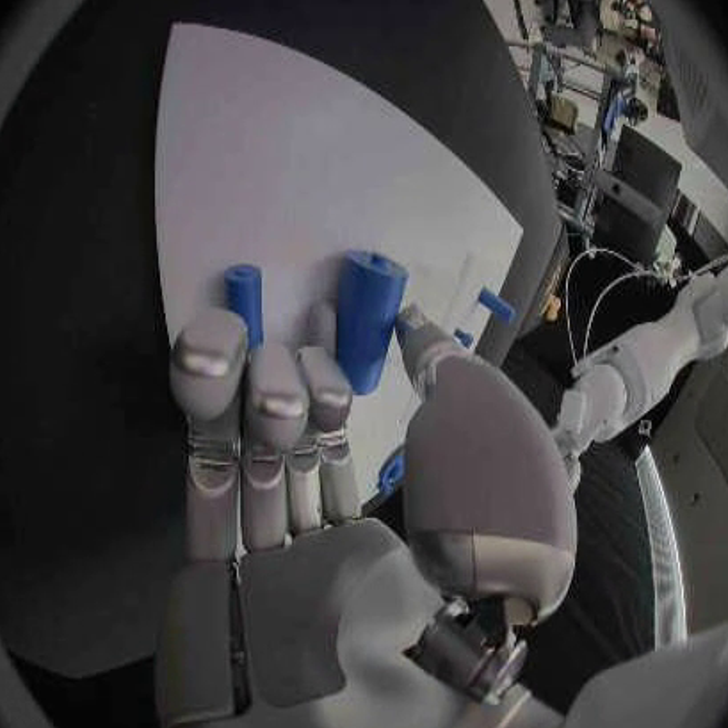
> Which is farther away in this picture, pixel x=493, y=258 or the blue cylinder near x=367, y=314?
Pixel x=493, y=258 is further away.
